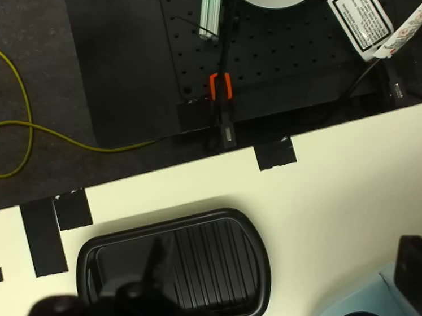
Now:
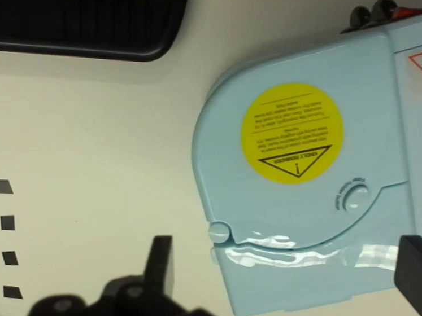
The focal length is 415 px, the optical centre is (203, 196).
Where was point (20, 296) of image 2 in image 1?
out of view
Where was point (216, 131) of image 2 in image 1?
out of view
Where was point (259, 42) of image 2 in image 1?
[333, 277]
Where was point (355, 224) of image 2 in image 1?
out of view
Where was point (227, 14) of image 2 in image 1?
[302, 265]
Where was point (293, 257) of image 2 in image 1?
out of view
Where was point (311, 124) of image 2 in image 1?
out of view
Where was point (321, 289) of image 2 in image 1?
out of view
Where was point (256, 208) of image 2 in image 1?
out of view
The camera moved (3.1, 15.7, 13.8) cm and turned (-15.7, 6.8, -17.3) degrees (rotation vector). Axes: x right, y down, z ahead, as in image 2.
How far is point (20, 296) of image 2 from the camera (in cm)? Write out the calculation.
Same point in image 1: out of view, so can't triangulate
Depth by eye ≈ 56.0 cm
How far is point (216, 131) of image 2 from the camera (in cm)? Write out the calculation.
Same point in image 1: out of view, so can't triangulate
Depth by eye ≈ 26.7 cm
